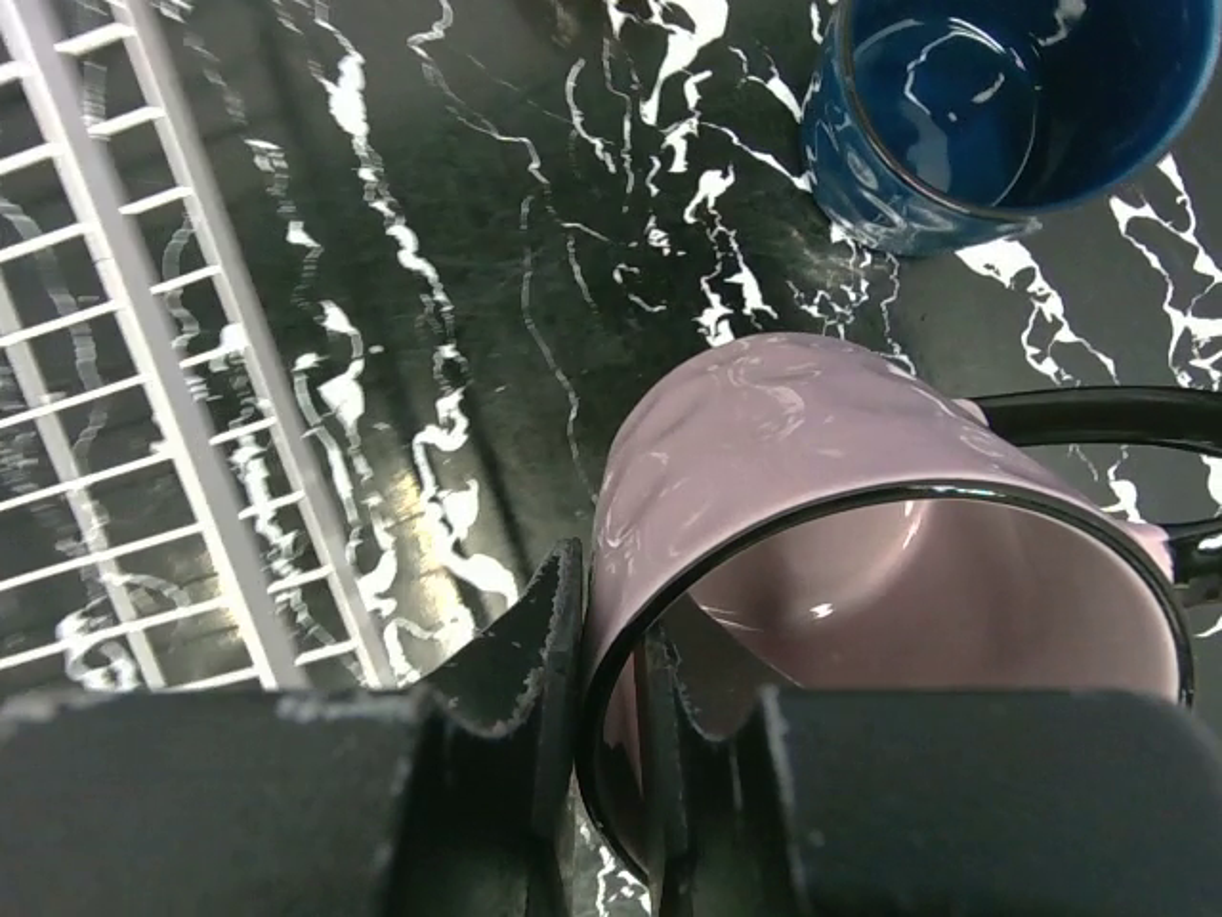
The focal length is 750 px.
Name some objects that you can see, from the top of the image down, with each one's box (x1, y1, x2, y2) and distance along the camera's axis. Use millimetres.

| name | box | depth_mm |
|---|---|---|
| blue cup | [802, 0, 1222, 256] | 253 |
| white wire rack | [0, 0, 393, 690] | 176 |

